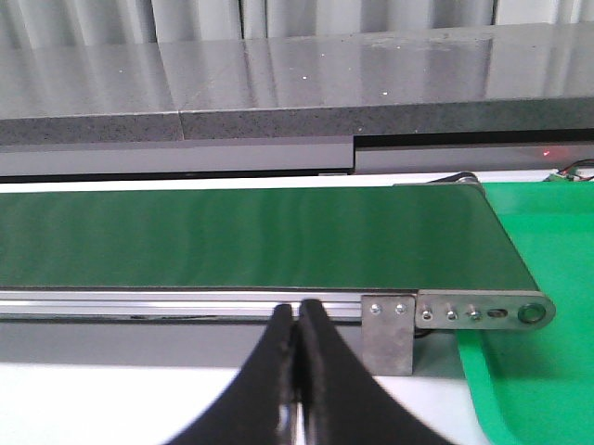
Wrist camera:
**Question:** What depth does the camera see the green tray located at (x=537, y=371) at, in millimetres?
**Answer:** 309 mm

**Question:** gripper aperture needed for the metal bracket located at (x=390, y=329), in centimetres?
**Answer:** 3.4 cm

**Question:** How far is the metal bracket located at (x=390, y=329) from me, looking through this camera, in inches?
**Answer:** 11.8 in

